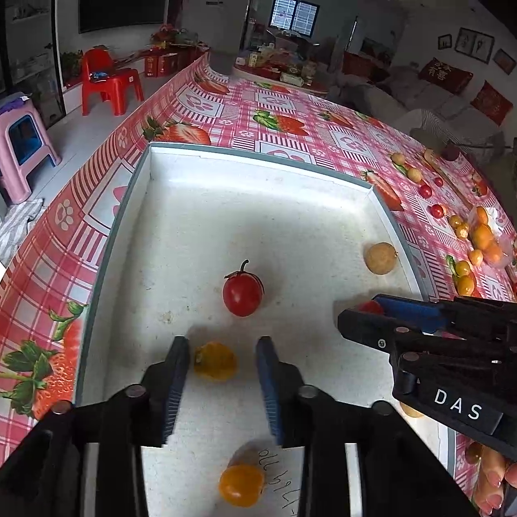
Would it be a mistake to describe the yellow fruit seen at <215, 361> as being to the left of the tan longan seen at <379, 258> in this photo?
A. no B. yes
A

If the image were rotated a full 360 degrees, which side would the tan longan seen at <379, 258> be on, left or right?
A. left B. right
B

If a robot cleared objects in order of distance from the camera, nearest first, would the orange fruit seen at <241, 484> be cleared before the tan longan seen at <379, 258>?
A. no B. yes
B

